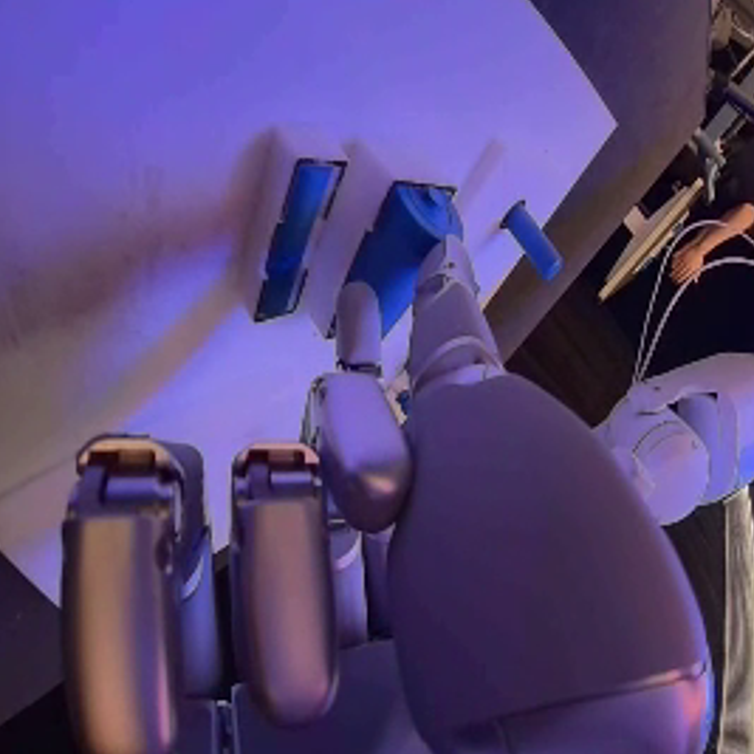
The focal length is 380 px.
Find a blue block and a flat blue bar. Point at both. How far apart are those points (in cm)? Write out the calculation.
Blue block: at (399, 247), depth ≈ 12.7 cm
Flat blue bar: at (297, 238), depth ≈ 11.4 cm
Gap across the image ≈ 3.2 cm
Depth gap = 12.7 - 11.4 = 1.3 cm
Distance = √(gap across the image² + depth gap²) = √(3.2² + 1.3²) = 3.5 cm
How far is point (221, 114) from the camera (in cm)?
7.8
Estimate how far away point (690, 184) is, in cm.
117.7
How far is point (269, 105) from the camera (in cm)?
8.6
